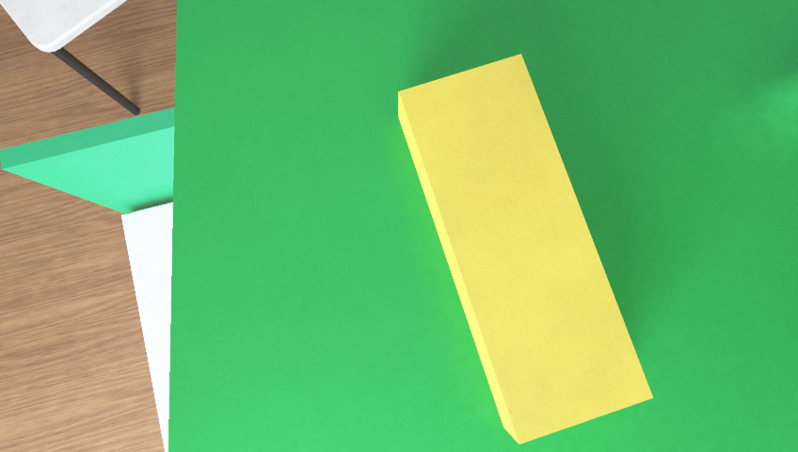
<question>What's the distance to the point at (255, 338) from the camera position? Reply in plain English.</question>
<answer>Close to 0.233 metres.</answer>
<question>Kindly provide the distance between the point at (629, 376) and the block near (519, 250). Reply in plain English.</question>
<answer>Looks like 0.062 metres.</answer>
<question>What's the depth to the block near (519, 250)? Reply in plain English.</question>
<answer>About 0.210 metres.</answer>
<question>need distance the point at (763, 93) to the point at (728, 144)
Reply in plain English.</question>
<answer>I'd say 0.031 metres.</answer>
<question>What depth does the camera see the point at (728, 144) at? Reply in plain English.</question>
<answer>0.248 metres or so.</answer>
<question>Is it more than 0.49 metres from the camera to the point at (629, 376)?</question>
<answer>no</answer>
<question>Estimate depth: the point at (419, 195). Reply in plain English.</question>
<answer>Close to 0.244 metres.</answer>
